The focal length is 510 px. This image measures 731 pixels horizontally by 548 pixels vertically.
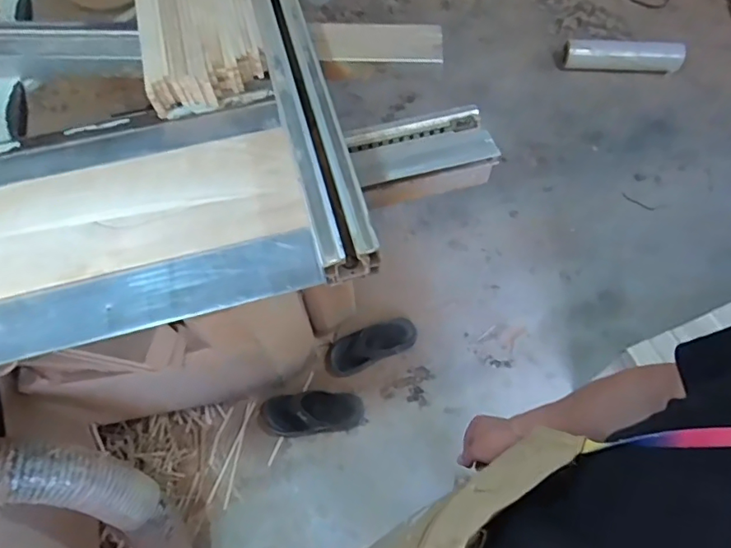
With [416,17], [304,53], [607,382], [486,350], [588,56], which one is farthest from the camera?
[416,17]

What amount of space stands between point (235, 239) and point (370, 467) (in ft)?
2.999

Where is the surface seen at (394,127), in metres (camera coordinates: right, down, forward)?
(0.054, -0.265, 0.932)

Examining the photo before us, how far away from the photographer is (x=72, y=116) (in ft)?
6.998

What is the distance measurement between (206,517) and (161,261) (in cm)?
94.1

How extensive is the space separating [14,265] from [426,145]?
0.666 m

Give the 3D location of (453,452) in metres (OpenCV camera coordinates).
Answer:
(0.247, 0.499, 1.426)

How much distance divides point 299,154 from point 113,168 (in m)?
0.293

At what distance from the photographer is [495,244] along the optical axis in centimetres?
183.4

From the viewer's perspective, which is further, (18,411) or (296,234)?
(18,411)

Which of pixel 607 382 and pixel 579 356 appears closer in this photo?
pixel 607 382

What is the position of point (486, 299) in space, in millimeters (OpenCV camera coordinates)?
(405, 87, 1714)

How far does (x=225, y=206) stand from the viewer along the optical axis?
765 mm

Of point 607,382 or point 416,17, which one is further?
point 416,17

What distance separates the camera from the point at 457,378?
156.7cm

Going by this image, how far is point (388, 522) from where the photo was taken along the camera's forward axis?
1.349 metres

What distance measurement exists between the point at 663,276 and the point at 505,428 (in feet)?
4.731

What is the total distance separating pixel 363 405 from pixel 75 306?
96.1 centimetres

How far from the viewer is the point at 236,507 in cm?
138.9

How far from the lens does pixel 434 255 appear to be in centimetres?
178.0

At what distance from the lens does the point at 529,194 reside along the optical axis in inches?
75.74

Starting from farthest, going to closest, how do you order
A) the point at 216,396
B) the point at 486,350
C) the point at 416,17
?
the point at 416,17 > the point at 486,350 > the point at 216,396

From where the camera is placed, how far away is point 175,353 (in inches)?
42.21
